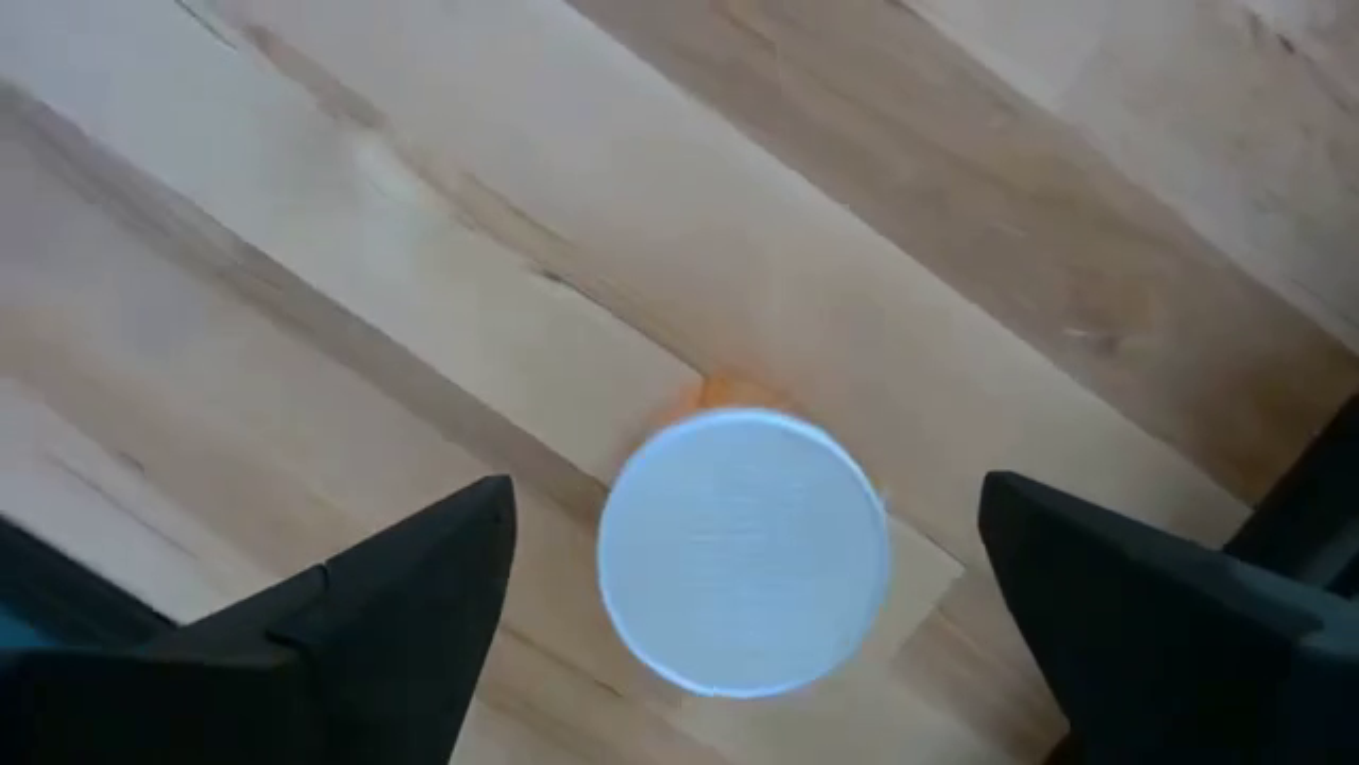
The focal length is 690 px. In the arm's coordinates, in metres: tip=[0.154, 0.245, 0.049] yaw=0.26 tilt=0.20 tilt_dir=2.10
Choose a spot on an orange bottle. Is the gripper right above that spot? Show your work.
Orange bottle: pixel (742, 551)
Where the gripper would land: (759, 498)
Offset right in the picture: about -0.003 m
Offset up in the picture: about -0.008 m
Picture right, in the arm's axes = (cos(yaw), sin(yaw)) = (cos(0.26), sin(0.26)) = (0.966, 0.257)
Picture up, in the arm's axes = (-sin(yaw), cos(yaw)) = (-0.257, 0.966)
Move = offset right * picture right + offset up * picture up = -0.003 * (0.966, 0.257) + (-0.008) * (-0.257, 0.966) = (-0.001, -0.008) m
Target = tip + move = (0.154, 0.245) + (-0.001, -0.008) = (0.153, 0.237) m
Distance to move = sqrt((-0.001)^2 + (-0.008)^2) = 0.008 m
Lined up (within 0.02 m)? 0.008 < 0.02, so yes
